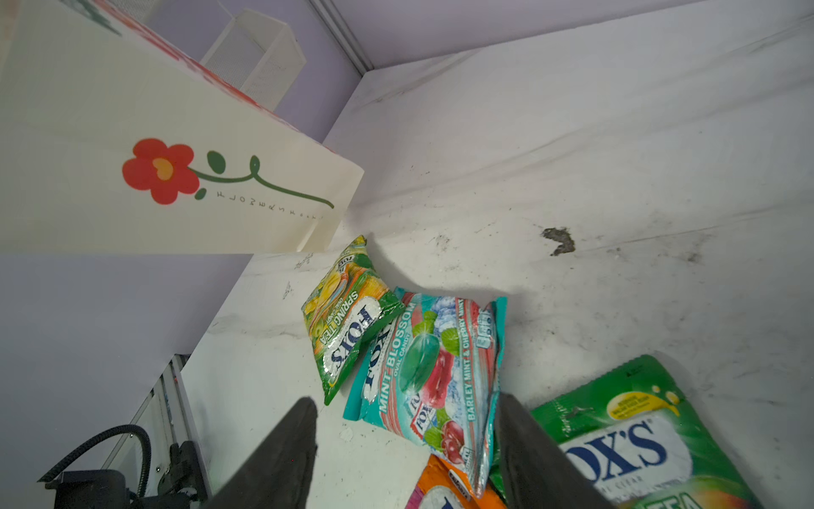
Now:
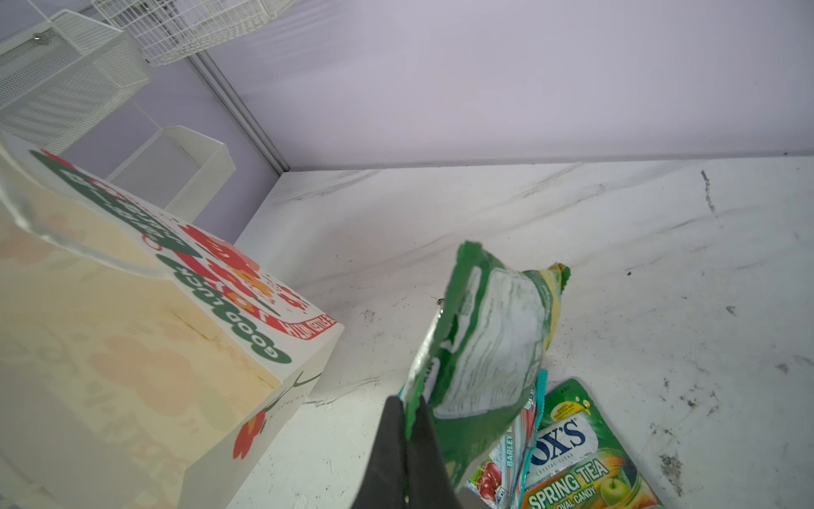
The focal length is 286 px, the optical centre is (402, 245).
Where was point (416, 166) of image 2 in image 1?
[534, 35]
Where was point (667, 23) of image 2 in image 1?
out of view
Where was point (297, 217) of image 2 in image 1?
[375, 122]
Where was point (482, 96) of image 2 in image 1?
out of view
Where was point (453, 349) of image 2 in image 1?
moved
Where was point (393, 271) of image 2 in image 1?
[481, 186]
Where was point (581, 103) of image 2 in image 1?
out of view
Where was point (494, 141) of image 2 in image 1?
out of view
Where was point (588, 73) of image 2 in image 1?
out of view
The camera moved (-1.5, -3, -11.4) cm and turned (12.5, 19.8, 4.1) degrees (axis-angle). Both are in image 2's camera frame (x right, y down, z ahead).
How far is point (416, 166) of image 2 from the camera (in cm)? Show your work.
Same point in image 1: (534, 35)
Lens distortion: small, but non-square pixels can throw off triangulation
Estimated depth ≈ 61.7 cm
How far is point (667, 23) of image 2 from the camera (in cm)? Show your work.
Same point in image 1: out of view, so can't triangulate
Estimated depth ≈ 33.0 cm
